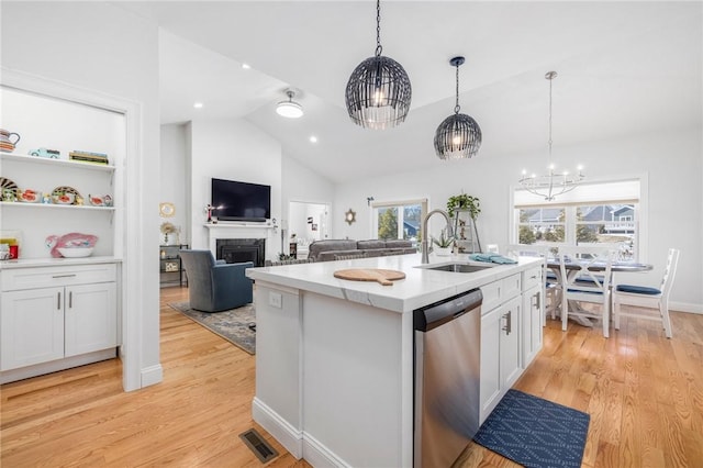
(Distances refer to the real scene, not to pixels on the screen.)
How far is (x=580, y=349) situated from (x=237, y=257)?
6162 mm

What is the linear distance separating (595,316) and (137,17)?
5.33m

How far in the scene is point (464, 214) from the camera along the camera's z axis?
6.37 metres

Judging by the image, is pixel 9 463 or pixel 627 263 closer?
pixel 9 463

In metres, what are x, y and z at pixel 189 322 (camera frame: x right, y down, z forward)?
(-2.00, 1.09, 3.71)

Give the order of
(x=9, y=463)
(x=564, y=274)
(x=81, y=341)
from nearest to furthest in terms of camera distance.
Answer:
(x=9, y=463), (x=81, y=341), (x=564, y=274)

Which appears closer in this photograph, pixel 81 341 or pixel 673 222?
pixel 81 341

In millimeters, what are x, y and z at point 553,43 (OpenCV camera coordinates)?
(1584, -1498, 2365)

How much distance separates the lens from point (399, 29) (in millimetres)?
2273

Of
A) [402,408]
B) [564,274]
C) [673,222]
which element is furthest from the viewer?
[673,222]

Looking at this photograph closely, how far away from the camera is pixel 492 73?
2.81 metres

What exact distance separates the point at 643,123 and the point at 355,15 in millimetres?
4773

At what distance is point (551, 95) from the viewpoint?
420 centimetres

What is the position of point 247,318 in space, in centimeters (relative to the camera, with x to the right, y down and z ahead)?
(-132, 107, 382)

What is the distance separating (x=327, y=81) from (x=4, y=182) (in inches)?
110

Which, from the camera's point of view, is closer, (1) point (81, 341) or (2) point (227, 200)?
(1) point (81, 341)

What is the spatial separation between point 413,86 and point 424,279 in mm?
2368

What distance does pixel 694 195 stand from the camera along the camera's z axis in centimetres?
419

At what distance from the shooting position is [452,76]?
9.48 ft

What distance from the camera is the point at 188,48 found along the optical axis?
3.50 meters

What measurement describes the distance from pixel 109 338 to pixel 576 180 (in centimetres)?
656

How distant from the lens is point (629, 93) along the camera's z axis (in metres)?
3.91

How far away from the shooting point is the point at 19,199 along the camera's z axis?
2.39 meters
